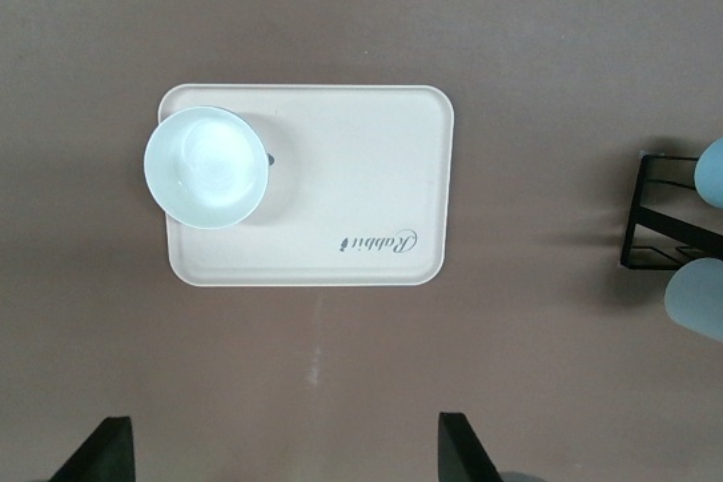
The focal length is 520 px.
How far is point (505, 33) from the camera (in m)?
0.525
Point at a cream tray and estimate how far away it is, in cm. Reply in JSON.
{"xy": [396, 171], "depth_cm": 56.0}
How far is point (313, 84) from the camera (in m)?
0.532
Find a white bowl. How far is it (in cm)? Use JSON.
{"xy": [205, 165], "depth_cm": 53.7}
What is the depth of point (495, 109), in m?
0.546
